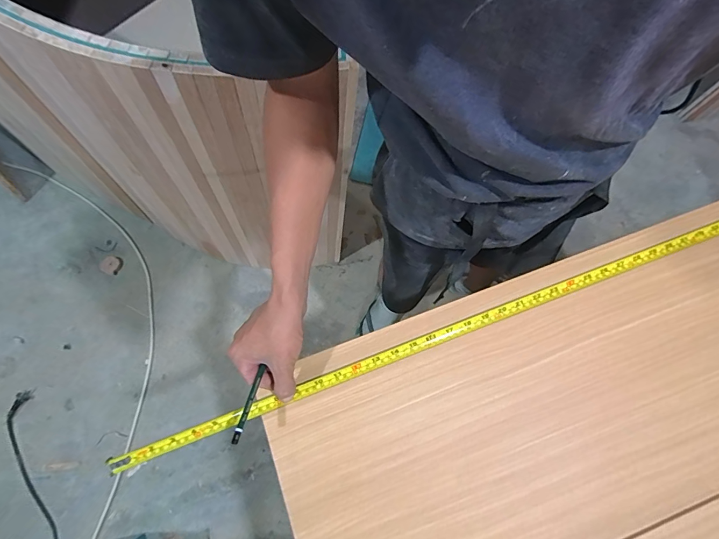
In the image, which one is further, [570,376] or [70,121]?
[70,121]

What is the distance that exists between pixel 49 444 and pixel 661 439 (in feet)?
5.173

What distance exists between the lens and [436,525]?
0.416 metres

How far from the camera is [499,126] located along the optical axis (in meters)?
0.307

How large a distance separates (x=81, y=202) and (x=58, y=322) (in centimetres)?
50.9

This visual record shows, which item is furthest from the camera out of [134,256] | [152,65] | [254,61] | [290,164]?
[134,256]

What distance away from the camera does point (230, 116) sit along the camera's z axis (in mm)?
650

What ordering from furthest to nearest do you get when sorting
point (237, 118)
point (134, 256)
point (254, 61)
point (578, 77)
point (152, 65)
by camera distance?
point (134, 256) → point (237, 118) → point (152, 65) → point (254, 61) → point (578, 77)

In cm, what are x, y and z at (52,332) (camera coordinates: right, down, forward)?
(-108.9, 22.2, 131.5)

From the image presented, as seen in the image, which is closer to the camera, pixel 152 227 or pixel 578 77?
pixel 578 77

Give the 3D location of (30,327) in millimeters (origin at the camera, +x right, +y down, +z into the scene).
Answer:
(-1182, 209, 1328)

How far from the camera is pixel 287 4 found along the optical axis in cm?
26.2

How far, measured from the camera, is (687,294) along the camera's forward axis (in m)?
0.515

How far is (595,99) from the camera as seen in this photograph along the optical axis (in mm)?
264

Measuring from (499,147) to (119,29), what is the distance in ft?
3.171

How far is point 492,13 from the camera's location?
0.211 metres

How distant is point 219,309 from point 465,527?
1.149 metres

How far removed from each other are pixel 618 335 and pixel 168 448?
0.577 meters

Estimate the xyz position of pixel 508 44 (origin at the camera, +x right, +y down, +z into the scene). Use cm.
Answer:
(9.3, -14.0, 23.3)

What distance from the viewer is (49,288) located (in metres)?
1.389

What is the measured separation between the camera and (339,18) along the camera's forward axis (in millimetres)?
237

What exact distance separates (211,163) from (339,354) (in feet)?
1.751

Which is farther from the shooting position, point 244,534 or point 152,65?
point 244,534
